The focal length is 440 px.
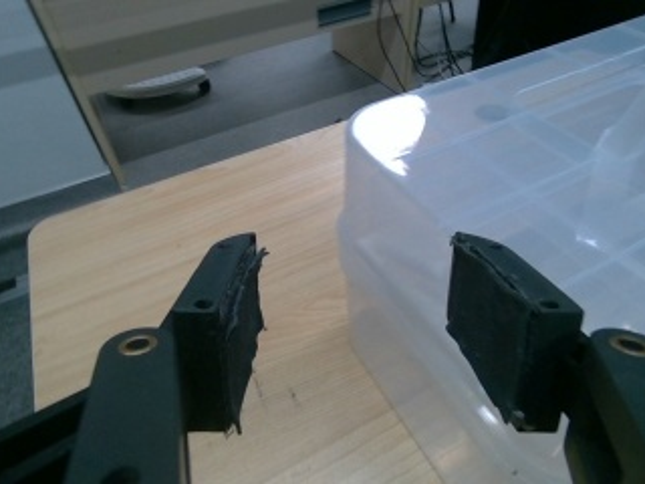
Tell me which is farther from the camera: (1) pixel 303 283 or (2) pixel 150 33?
(2) pixel 150 33

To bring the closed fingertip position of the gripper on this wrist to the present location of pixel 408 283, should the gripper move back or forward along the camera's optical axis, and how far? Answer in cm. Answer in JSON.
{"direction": "forward", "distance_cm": 10.1}

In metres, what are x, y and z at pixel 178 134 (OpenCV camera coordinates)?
(-0.550, -0.411, 1.642)

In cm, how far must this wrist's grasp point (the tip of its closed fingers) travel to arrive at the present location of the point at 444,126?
13.4

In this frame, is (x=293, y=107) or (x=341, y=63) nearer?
(x=293, y=107)

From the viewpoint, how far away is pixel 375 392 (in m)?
0.306

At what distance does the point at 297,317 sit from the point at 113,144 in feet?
5.038

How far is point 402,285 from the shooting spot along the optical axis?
0.716ft

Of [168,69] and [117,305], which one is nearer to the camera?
[117,305]

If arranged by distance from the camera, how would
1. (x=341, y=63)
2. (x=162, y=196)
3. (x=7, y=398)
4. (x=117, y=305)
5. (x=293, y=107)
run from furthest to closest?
(x=341, y=63) > (x=293, y=107) > (x=7, y=398) > (x=162, y=196) > (x=117, y=305)

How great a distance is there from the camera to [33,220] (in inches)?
52.80

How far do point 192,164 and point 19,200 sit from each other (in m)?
0.539

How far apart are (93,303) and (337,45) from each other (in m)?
1.975

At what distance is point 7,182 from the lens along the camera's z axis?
1.248 m

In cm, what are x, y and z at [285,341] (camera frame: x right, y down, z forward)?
(-2.9, 7.7, 33.7)

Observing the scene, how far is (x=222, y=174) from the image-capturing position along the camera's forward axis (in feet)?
1.608

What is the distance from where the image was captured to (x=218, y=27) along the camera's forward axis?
1.298m

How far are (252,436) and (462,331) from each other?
23.2 centimetres

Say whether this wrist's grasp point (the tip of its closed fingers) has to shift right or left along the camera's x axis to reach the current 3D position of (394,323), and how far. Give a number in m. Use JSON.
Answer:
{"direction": "right", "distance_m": 0.032}

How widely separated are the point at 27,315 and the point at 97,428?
1275 mm

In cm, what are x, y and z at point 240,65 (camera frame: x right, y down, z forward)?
(-38.5, -83.1, 203.5)

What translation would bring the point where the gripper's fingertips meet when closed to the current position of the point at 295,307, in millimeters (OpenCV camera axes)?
(-29, 47, 246)

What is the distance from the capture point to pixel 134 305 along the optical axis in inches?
14.37

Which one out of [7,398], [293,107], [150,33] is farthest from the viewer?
[293,107]

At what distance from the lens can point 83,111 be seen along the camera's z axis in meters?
1.233

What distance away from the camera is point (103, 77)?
1232 millimetres

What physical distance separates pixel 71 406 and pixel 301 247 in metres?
0.344
